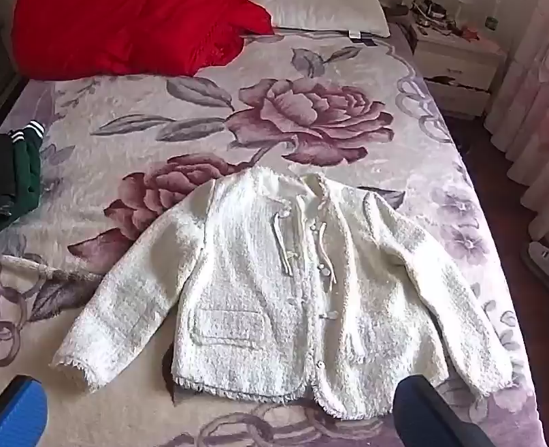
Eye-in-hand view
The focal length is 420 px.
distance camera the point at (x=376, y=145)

115.2cm

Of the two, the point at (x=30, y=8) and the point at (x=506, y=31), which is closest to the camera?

the point at (x=30, y=8)

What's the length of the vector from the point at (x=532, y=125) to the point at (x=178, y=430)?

184.0cm

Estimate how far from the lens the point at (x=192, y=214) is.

87.1cm

